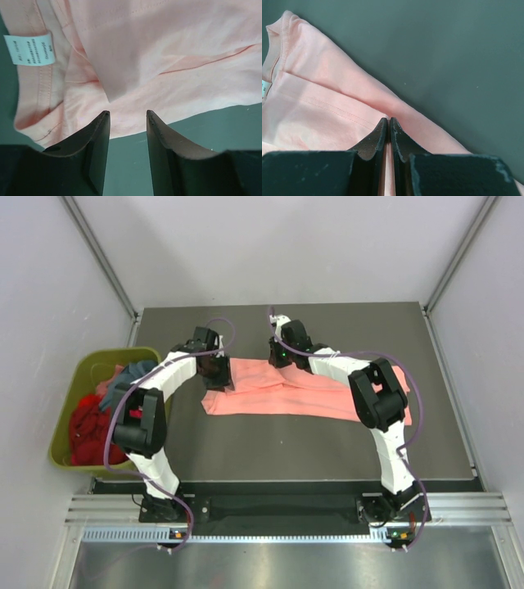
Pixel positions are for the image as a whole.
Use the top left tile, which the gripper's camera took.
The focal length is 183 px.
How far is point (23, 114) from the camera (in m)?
0.173
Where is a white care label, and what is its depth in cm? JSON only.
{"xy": [29, 49], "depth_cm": 14.3}
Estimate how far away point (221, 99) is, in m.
0.245
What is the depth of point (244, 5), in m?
0.176
